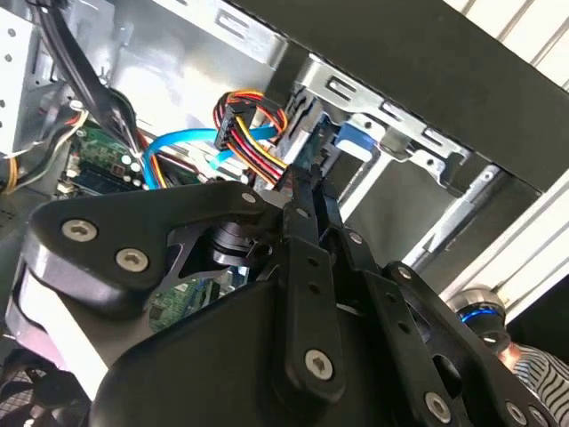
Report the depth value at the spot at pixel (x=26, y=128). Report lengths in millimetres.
225 millimetres

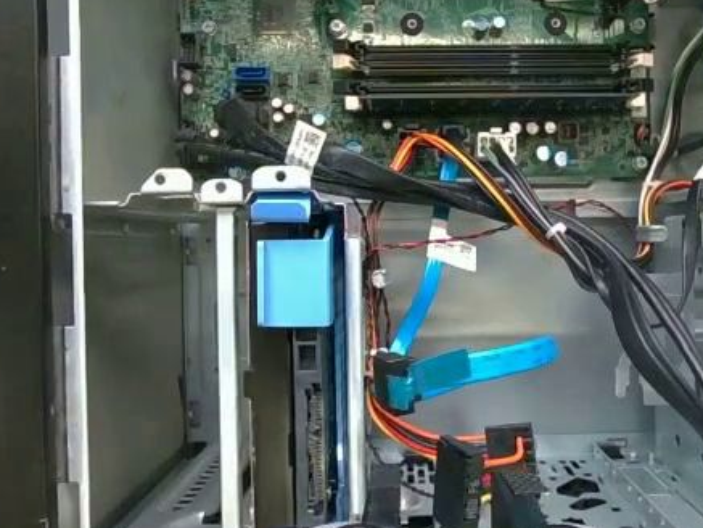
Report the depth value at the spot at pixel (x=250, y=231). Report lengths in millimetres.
198 millimetres

